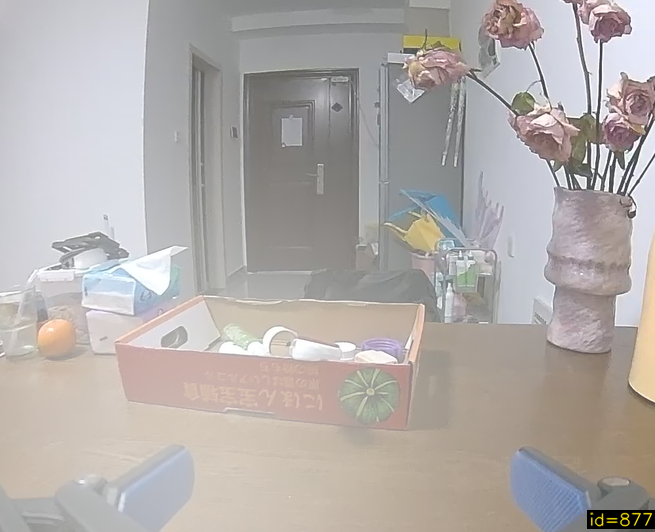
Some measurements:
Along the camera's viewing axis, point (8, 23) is 2690 millimetres out.
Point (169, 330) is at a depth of 611 millimetres.
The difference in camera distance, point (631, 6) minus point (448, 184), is -2320 millimetres.
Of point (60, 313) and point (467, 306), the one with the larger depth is point (467, 306).
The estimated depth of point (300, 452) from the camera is 416 millimetres.
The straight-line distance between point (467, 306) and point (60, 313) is 1854 millimetres.
